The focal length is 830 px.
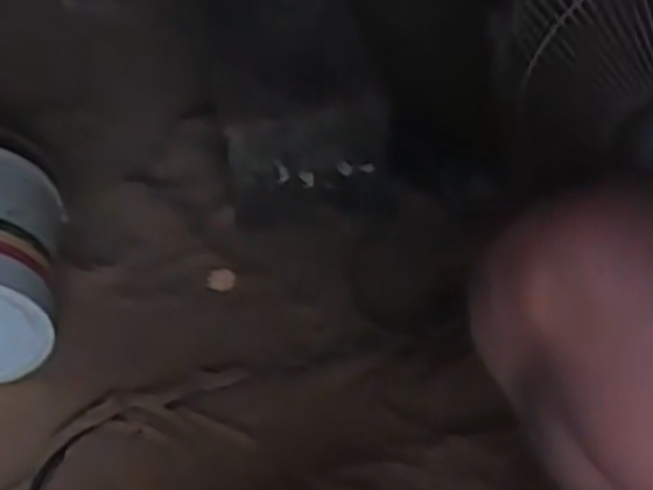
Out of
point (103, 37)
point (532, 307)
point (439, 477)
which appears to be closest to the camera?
point (532, 307)

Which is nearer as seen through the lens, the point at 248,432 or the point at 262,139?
the point at 248,432

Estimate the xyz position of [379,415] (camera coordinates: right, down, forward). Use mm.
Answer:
(54, 174, 835)

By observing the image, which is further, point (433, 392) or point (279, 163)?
point (279, 163)

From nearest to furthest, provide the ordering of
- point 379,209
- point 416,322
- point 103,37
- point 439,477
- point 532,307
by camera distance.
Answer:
point 532,307
point 439,477
point 416,322
point 379,209
point 103,37

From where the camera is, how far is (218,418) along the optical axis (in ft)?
2.72

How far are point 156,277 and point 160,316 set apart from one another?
6.1 centimetres

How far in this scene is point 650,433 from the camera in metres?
0.34

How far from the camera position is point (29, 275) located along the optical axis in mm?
788

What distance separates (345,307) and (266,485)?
246 mm

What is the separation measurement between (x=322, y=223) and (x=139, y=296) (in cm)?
23.5

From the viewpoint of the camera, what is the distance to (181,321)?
91.1 centimetres

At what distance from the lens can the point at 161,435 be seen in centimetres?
80.7

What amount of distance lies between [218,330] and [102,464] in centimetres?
19.2

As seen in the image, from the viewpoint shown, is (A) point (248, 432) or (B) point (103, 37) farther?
(B) point (103, 37)

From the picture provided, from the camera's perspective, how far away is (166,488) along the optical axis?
2.502 feet

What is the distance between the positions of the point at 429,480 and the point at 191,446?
0.761 feet

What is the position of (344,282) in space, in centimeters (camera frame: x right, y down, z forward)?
(2.1, 4.4, 96.2)

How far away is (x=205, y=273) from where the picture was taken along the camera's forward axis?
0.95 meters

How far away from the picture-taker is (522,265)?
1.168 ft

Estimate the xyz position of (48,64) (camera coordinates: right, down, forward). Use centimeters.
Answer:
(-42.7, -27.6, 130.2)

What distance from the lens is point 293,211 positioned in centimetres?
100.8

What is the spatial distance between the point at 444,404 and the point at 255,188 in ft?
1.12
